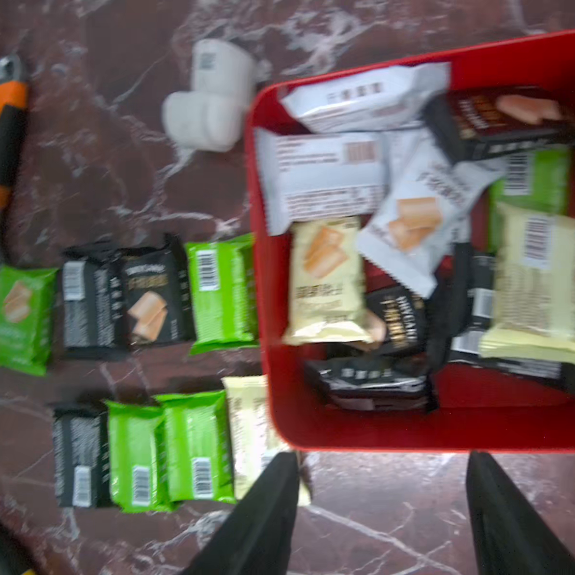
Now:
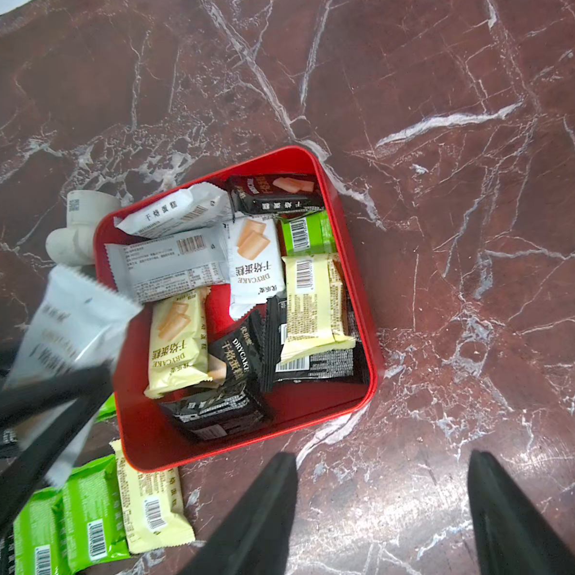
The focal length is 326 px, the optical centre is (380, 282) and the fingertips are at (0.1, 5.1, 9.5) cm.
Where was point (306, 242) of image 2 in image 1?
[525, 185]
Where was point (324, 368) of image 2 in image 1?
[520, 360]
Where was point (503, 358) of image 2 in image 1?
out of view
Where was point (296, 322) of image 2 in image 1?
[519, 306]
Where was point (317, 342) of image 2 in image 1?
[543, 341]
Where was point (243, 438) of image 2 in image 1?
[393, 420]
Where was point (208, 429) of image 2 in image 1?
[355, 401]
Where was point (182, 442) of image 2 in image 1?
[312, 401]
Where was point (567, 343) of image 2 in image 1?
out of view
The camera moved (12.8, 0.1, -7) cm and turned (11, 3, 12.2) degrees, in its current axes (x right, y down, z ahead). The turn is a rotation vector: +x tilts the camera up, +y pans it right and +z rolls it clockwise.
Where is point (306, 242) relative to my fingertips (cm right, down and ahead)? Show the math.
Same point in image 1: (525, 185)
Lens distortion: small
With the camera's turn undone = (525, 185) rotated by (-11, -3, -12.2) degrees = (484, 226)
Shift in x = 484 - 306 = 178 px
Pixels from centre = 484 - 380 = 104 px
Depth = (focal length * move right - pixels from centre * move ahead) / shift = (326 * 12.8 - 104 * (-7)) / 178 = (4172.8 - (-728)) / 178 = 4900.8 / 178 = 27.5 cm
Right of the camera ~ -6.2 cm
Down from the camera ~ -3.2 cm
Offset = (right, down, depth) - fingertips = (-6.2, -3.2, 27.5) - (0.1, 5.1, 9.5) = (-6.3, -8.3, 18.0) cm
Between the fingers? no
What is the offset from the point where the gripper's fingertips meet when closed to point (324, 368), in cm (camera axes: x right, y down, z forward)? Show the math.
Same point in image 1: (520, 360)
Lens distortion: small
With the camera's turn undone = (520, 360) rotated by (-11, -3, -12.2) degrees = (528, 395)
Shift in x = 528 - 324 = 204 px
Pixels from centre = 528 - 380 = 148 px
Depth = (focal length * move right - pixels from centre * move ahead) / shift = (326 * 12.8 - 148 * (-7)) / 204 = (4172.8 - (-1036)) / 204 = 5208.8 / 204 = 25.5 cm
Right of the camera ~ -4.4 cm
Down from the camera ~ 6.3 cm
Offset = (right, down, depth) - fingertips = (-4.4, 6.3, 25.5) - (0.1, 5.1, 9.5) = (-4.5, 1.2, 16.0) cm
Between the fingers? no
